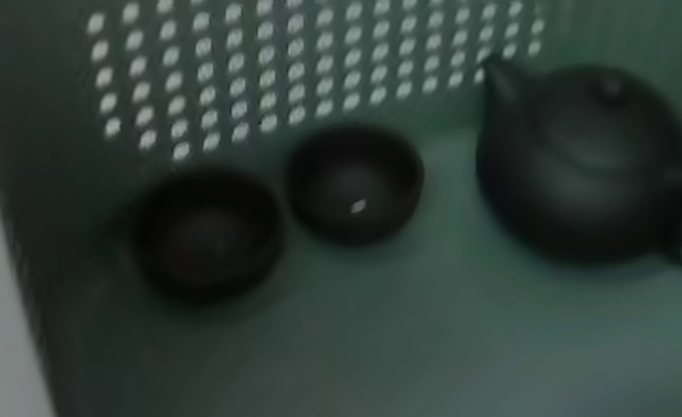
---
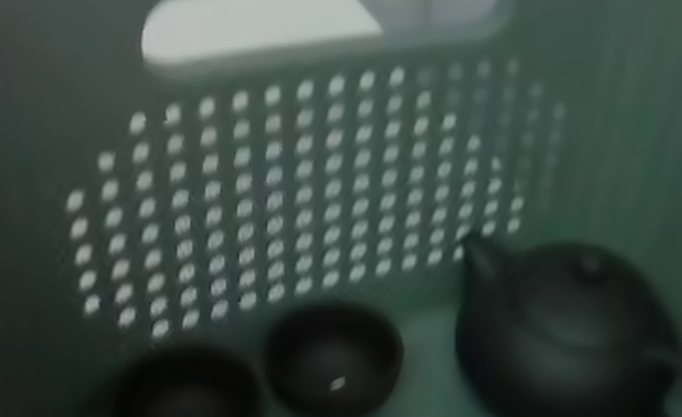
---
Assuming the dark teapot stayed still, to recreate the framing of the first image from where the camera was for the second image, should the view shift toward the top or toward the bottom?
Toward the bottom.
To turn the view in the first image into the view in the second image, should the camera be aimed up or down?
Up.
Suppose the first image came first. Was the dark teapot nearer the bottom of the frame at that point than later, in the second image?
No.
